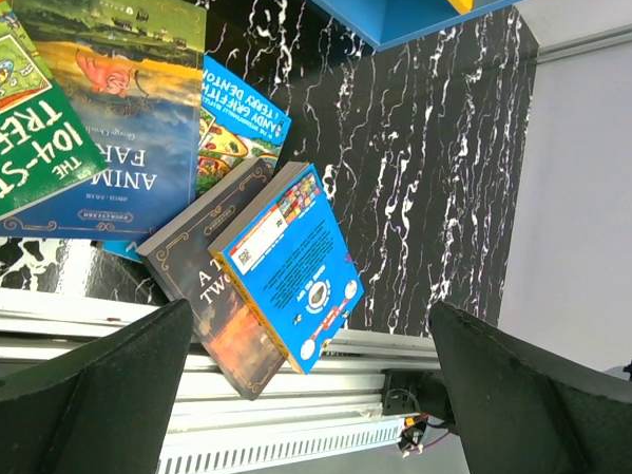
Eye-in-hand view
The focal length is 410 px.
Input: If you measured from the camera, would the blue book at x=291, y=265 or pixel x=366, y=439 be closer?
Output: blue book at x=291, y=265
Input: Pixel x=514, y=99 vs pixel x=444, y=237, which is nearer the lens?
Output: pixel x=444, y=237
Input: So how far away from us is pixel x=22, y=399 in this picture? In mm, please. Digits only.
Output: 61
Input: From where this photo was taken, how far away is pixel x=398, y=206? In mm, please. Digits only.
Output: 623
